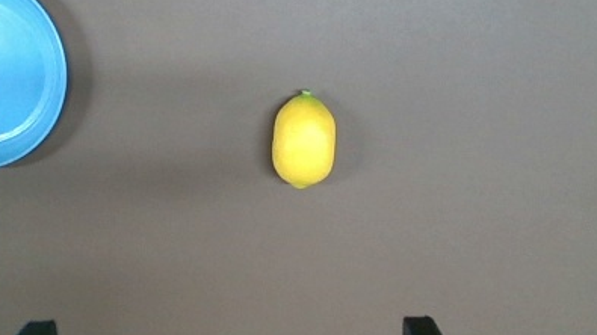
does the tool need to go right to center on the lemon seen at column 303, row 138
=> yep
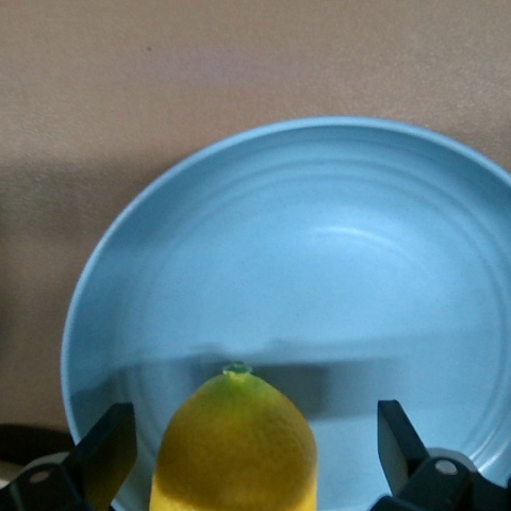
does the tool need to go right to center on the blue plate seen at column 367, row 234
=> yep
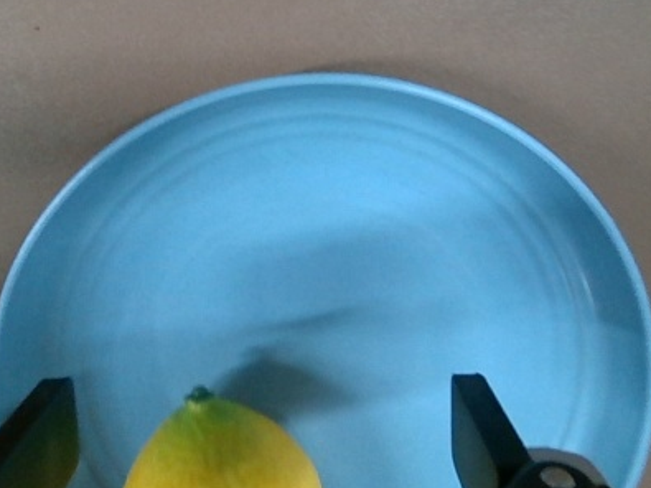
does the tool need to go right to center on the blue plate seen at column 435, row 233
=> yep
